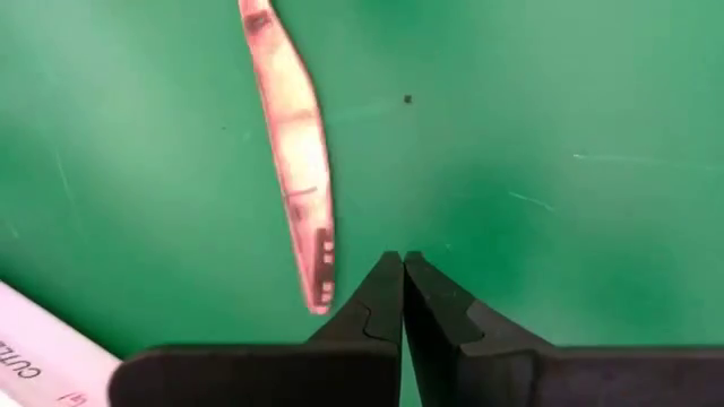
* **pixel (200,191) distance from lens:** 15 centimetres
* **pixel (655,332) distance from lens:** 10 centimetres
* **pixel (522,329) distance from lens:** 6 centimetres
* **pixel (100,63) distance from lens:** 16 centimetres
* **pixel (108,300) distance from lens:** 16 centimetres
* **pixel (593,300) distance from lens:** 11 centimetres
